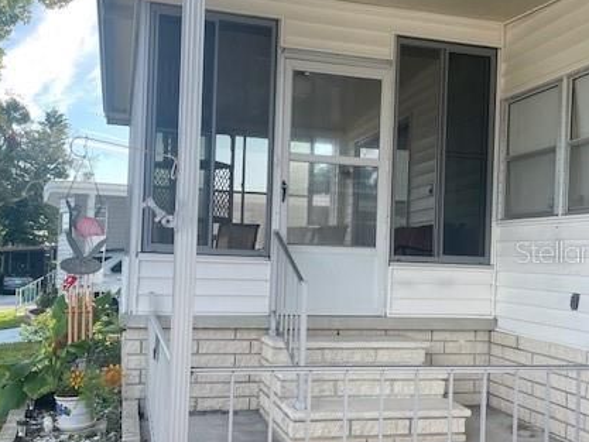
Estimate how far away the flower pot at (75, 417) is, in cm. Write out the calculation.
Endpoints: (55, 417), (94, 417)
Physical size ≈ 25.4 cm
Size in the image = 94 - 55 = 39 px
Focal length ≈ 650 px
Distance from the camera = focal length × physical size / size in the image = 650 × 25.4 / 39 = 423.3 cm
